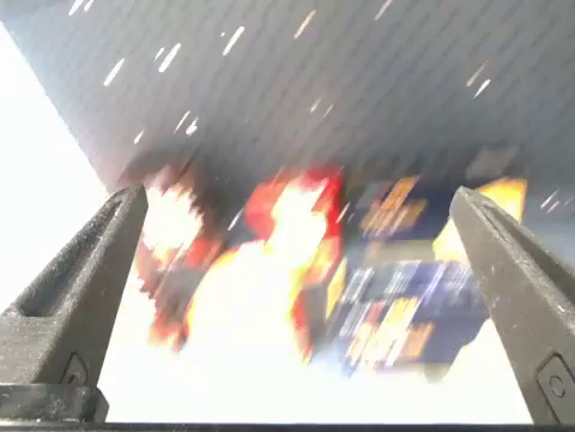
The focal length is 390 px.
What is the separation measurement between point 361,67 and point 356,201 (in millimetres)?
153

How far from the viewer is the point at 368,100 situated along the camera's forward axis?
15.26 inches

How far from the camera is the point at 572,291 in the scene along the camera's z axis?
0.082 m

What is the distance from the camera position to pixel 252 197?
1.562 feet

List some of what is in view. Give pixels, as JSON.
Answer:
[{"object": "blurred cups", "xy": [292, 228]}]

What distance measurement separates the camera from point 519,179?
0.418 metres

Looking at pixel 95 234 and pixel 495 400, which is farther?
pixel 495 400

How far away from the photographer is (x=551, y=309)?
0.078 meters

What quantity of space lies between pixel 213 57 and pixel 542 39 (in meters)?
0.287

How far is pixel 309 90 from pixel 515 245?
324mm

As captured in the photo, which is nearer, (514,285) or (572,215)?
(514,285)

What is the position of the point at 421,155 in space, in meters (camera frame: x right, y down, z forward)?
(0.138, -0.063, 0.418)

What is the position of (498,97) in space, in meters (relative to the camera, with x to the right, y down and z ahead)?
(0.193, -0.108, 0.370)

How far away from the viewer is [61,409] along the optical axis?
0.193ft

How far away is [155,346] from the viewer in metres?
0.428

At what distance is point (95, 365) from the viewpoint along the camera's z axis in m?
0.084

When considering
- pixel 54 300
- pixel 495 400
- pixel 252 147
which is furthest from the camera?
pixel 252 147

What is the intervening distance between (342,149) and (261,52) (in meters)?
0.129
